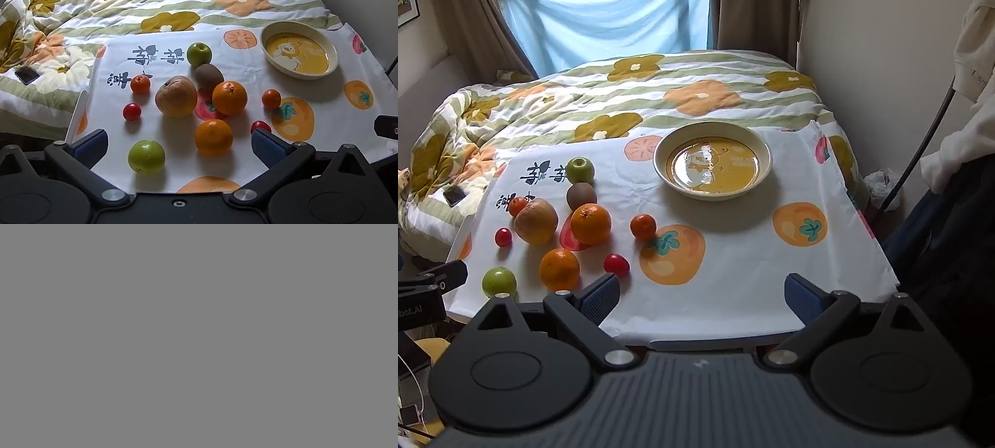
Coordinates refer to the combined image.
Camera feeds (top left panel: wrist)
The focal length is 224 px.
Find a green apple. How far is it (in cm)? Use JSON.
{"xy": [146, 157], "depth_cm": 30.4}
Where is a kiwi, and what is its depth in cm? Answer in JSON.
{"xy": [209, 76], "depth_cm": 41.8}
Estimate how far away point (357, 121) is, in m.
0.34
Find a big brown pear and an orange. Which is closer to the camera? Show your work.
Big brown pear: pixel (176, 96), depth ~ 35.1 cm
Orange: pixel (214, 138), depth ~ 31.8 cm
Compare the depths: 31.8 < 35.1
Closer to the camera: orange
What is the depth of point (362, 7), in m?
0.81
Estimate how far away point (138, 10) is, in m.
1.06
